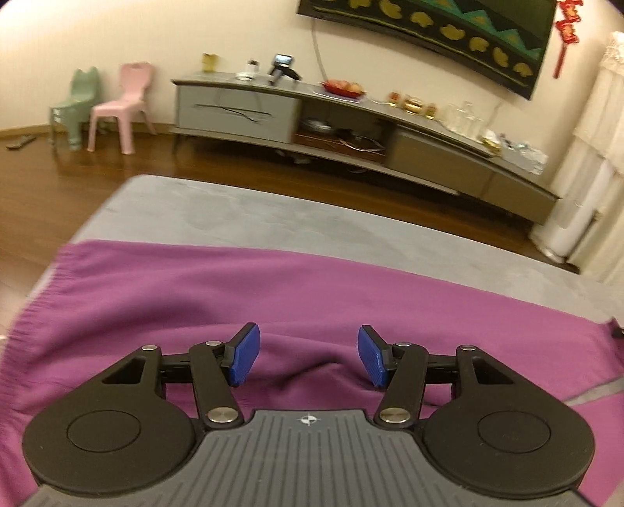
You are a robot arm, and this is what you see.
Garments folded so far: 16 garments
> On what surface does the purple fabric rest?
The purple fabric rests on a grey tabletop.
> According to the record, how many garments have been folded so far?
16 garments
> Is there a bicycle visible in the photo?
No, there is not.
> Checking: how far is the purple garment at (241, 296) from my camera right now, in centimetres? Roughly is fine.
25
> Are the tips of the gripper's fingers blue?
Yes, the tips of the gripper's fingers are blue.
